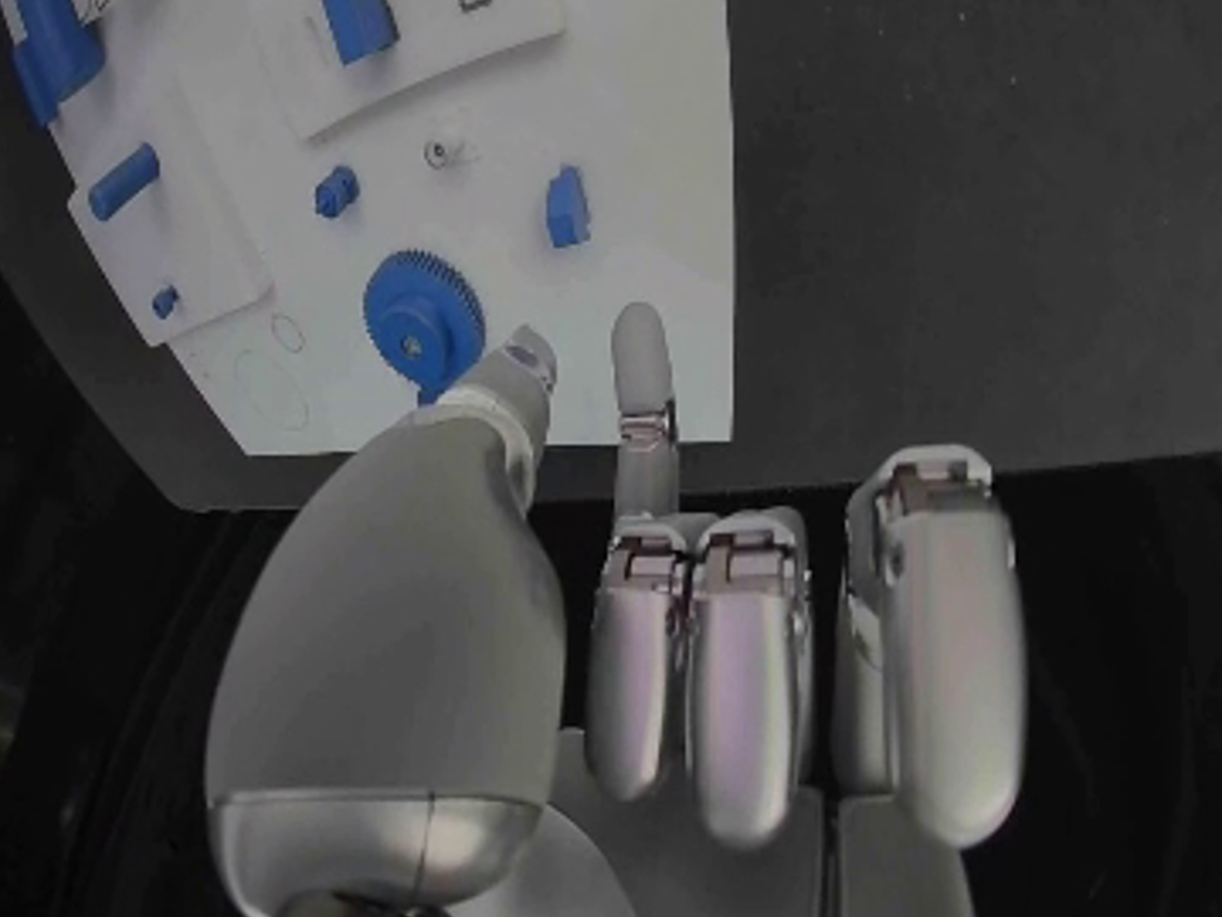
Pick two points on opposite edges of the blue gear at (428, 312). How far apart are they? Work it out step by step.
Real size ≈ 5.0 cm
Endpoints: (380, 356), (463, 281)
Size in the image = √((463 - 380)² + (356 - 281)²) = 112 px
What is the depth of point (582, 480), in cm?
27.2
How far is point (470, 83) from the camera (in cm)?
13.7
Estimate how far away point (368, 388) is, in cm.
24.5
